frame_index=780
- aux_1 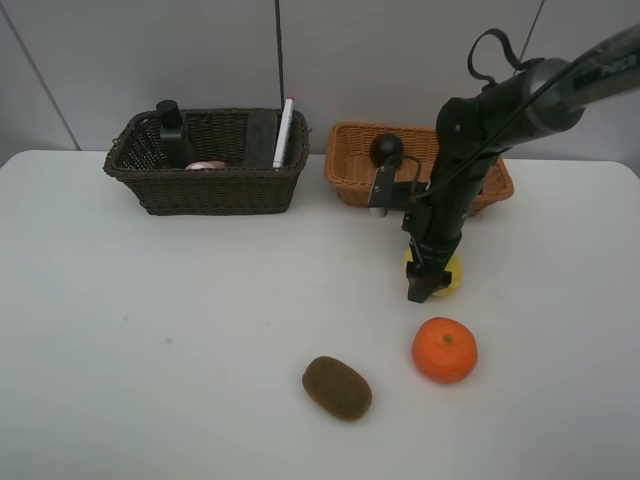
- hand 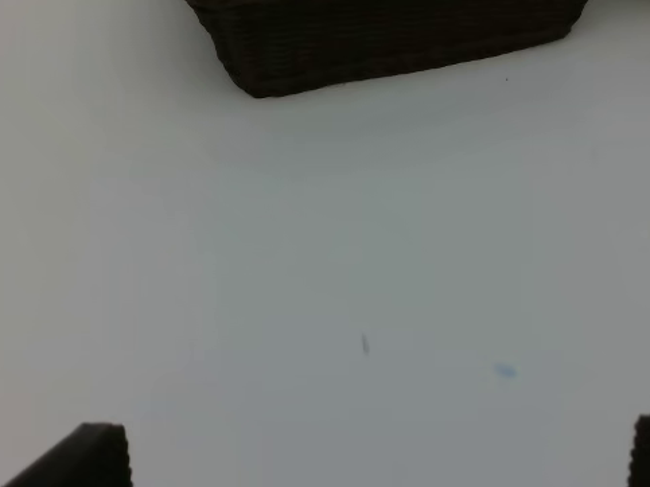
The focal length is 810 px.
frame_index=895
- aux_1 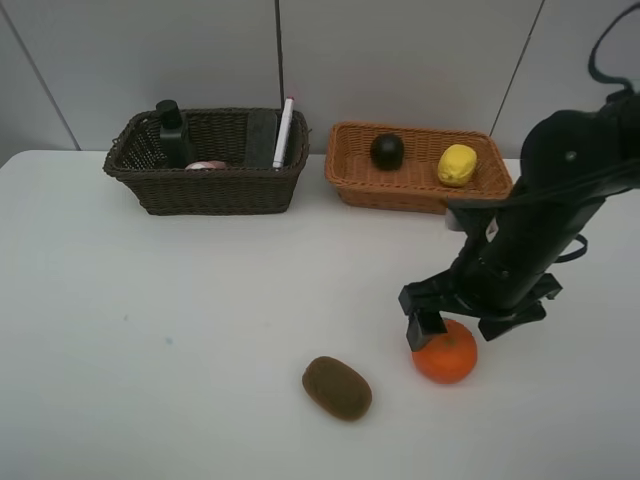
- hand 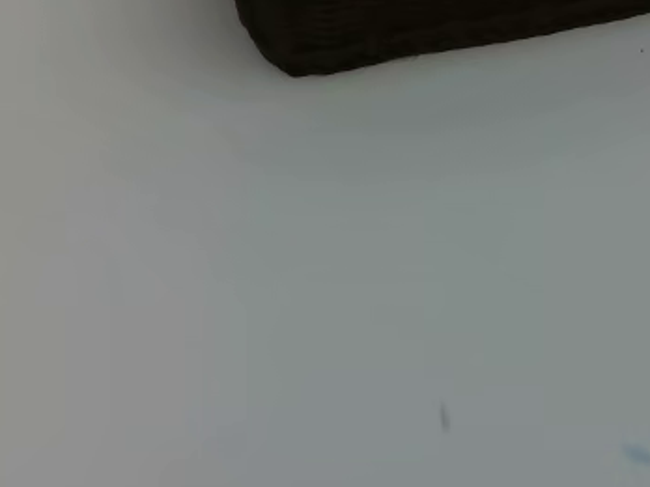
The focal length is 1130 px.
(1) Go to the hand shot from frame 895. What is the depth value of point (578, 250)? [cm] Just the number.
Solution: 43.3
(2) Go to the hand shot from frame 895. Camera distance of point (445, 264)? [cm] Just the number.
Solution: 43.5
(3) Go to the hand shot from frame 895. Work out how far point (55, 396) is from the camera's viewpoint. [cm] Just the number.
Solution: 40.9
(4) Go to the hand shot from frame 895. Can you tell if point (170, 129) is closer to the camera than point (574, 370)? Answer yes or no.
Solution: No.
